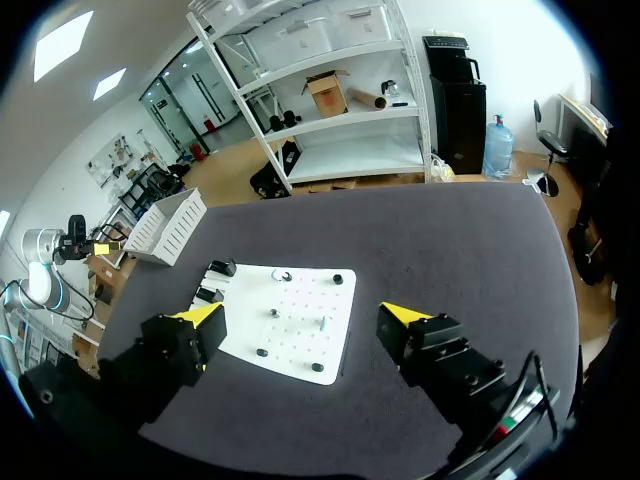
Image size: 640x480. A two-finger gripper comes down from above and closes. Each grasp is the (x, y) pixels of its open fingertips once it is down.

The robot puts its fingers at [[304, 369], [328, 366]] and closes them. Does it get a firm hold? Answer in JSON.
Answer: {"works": false, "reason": "slips"}

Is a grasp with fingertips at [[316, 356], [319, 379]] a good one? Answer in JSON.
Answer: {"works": true}

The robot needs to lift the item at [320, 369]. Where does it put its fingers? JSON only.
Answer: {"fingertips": [[317, 380], [318, 355]]}

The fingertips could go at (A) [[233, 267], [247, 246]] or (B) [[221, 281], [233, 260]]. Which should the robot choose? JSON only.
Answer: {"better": "B", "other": "finger_hits_object"}

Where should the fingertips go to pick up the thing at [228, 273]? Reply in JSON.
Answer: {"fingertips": [[222, 286], [231, 255]]}

